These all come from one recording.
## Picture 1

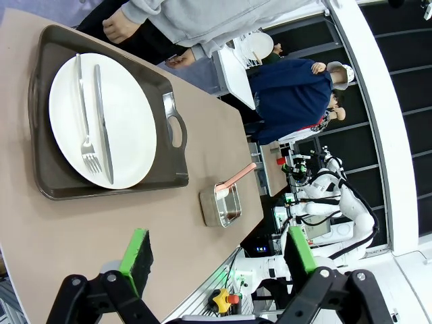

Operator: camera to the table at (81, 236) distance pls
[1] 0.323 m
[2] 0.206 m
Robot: [1]
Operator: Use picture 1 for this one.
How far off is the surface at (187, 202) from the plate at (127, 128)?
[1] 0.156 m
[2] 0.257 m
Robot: [2]
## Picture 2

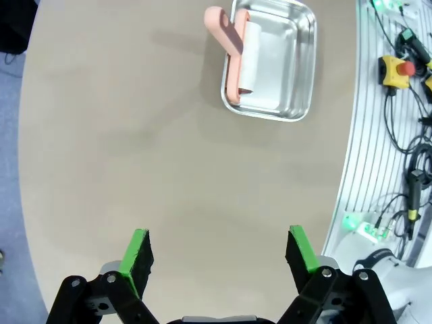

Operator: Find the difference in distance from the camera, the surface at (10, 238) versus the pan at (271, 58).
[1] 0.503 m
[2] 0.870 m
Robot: [2]
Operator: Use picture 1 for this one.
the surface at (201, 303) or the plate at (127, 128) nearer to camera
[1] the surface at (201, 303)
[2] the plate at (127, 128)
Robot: [2]
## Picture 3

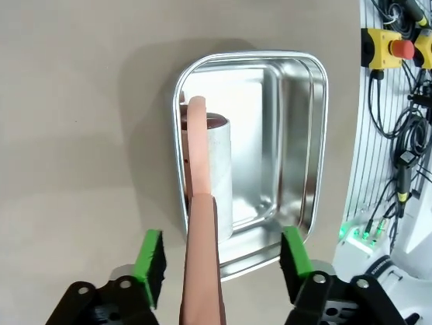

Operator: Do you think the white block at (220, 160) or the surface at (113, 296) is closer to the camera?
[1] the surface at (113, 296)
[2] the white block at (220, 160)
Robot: [1]
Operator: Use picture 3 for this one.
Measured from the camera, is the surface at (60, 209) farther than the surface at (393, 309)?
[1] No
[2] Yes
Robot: [2]
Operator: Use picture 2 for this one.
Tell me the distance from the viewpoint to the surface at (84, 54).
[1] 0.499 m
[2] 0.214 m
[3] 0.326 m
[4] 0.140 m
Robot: [3]
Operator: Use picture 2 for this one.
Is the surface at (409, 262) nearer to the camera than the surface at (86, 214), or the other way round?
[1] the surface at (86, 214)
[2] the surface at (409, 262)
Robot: [1]
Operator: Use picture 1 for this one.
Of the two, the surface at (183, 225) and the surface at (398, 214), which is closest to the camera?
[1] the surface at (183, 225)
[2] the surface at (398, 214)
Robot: [1]
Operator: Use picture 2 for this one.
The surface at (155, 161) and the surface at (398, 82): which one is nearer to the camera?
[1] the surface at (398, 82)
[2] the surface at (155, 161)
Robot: [2]
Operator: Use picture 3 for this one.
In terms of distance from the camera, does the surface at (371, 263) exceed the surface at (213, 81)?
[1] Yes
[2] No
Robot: [1]
